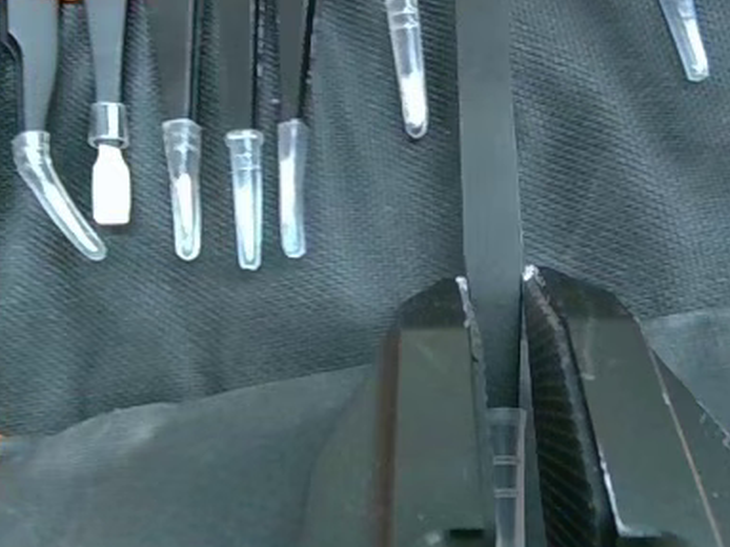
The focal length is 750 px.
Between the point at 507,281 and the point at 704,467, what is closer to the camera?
the point at 704,467

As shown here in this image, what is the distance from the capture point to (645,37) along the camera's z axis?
12.3 centimetres

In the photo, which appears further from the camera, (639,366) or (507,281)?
(507,281)

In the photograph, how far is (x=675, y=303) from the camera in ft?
0.357

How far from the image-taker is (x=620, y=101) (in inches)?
4.64

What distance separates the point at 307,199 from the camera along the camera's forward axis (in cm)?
12.2

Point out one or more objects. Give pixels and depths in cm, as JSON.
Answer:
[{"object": "straight black tweezer", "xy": [481, 132], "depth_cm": 11.6}]

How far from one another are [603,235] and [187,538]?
2.92 inches

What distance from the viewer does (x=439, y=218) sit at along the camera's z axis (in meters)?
0.118

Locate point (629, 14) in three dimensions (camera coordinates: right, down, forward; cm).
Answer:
(4.6, -4.5, 12.4)

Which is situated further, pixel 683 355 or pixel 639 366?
pixel 683 355

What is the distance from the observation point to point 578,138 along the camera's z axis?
0.382ft

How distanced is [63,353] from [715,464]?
0.320 feet

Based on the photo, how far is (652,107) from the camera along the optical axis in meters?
0.118

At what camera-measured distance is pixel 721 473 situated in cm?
6.1

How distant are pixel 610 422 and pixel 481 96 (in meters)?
0.068

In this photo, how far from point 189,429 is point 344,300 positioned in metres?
0.029

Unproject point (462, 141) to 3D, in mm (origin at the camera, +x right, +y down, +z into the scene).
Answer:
(15, -21, 116)
